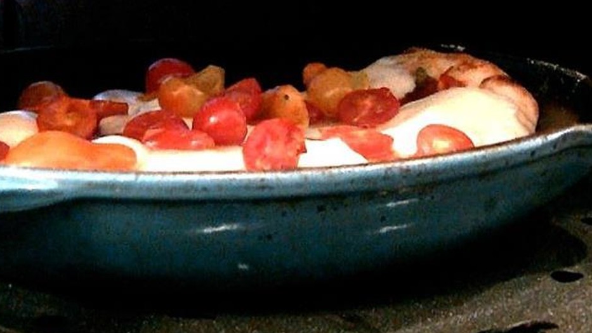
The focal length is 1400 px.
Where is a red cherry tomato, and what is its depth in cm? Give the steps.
Pixel: (178, 139)
Edge pixels: (144, 137), (216, 143)
Apparent size = √((216 − 144)² + (143 − 137)²) = 72 px
Real size ≈ 2.4 cm
Depth = focal length × real size ÷ apparent size = 1400 × 2.4 ÷ 72 = 46.7 cm
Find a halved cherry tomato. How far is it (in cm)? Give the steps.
Pixel: (70, 153)
Edge pixels: (9, 150), (137, 158)
Apparent size = √((137 − 9)² + (158 − 150)²) = 128 px
Real size ≈ 4.0 cm
Depth = focal length × real size ÷ apparent size = 1400 × 4.0 ÷ 128 = 43.8 cm
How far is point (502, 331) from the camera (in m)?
0.426
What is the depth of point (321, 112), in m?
0.534
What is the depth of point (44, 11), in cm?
63.8
